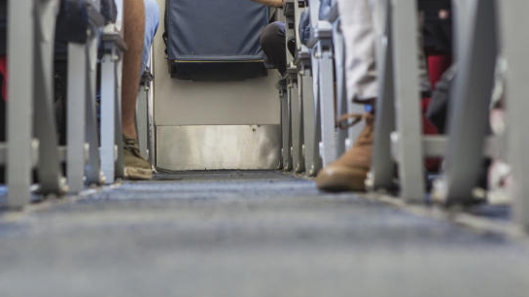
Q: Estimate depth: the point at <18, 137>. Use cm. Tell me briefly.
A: In camera coordinates, the point at <18, 137> has a depth of 206.9cm.
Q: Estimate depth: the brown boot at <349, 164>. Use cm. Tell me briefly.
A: In camera coordinates, the brown boot at <349, 164> has a depth of 230.3cm.
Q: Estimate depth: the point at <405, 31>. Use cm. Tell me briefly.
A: In camera coordinates, the point at <405, 31> has a depth of 205.7cm.
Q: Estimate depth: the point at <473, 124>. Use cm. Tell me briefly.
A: In camera coordinates, the point at <473, 124> has a depth of 181.2cm.
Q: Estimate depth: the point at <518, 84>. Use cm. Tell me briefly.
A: In camera coordinates, the point at <518, 84> has a depth of 163.7cm.
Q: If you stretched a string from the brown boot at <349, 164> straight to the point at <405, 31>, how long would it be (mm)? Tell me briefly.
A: Between the brown boot at <349, 164> and the point at <405, 31>, the distance is 337mm.
